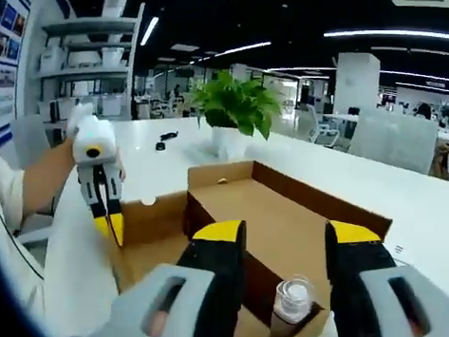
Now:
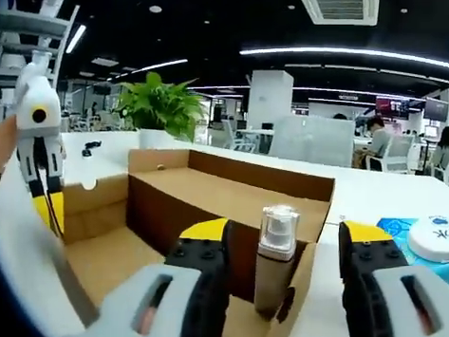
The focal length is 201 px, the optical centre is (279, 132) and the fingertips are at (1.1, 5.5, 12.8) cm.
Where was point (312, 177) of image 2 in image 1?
[365, 211]
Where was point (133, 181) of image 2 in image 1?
[191, 198]
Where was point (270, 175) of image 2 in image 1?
[324, 200]
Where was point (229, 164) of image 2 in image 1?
[288, 183]
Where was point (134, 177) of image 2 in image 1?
[192, 195]
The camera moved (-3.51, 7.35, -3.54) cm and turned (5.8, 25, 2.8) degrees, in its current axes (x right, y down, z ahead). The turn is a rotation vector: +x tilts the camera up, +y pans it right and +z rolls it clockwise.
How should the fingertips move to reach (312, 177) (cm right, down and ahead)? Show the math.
Same point in image 1: (365, 211)
Lens distortion: too large to triangulate
Depth ≈ 31.0 cm
Right of the camera ≈ 5.3 cm
Down from the camera ≈ 7.0 cm
From the fingertips = (right, down, depth) - fingertips = (5.3, 7.0, 31.0) - (1.1, 5.5, 12.8) = (4.2, 1.5, 18.2) cm
Between the fingers? no
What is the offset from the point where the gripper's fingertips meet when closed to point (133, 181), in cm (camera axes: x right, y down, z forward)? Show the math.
Same point in image 1: (191, 198)
Lens distortion: too large to triangulate
Depth ≈ 23.9 cm
Right of the camera ≈ -22.3 cm
Down from the camera ≈ 7.5 cm
From the fingertips = (right, down, depth) - fingertips = (-22.3, 7.5, 23.9) - (1.1, 5.5, 12.8) = (-23.4, 2.0, 11.1) cm
Between the fingers? no
